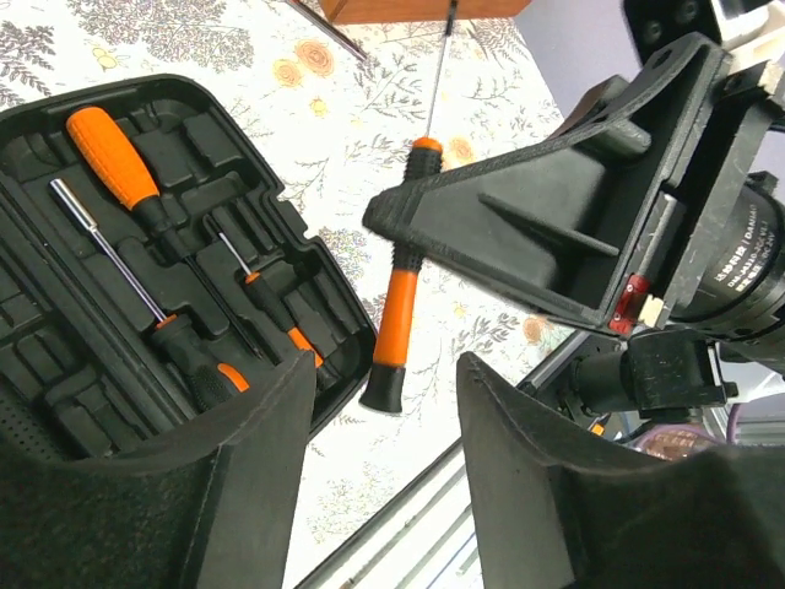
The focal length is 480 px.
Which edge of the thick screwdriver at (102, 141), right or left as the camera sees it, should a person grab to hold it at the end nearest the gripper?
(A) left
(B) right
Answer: (B)
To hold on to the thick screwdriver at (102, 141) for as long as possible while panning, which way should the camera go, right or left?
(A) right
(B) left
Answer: (B)
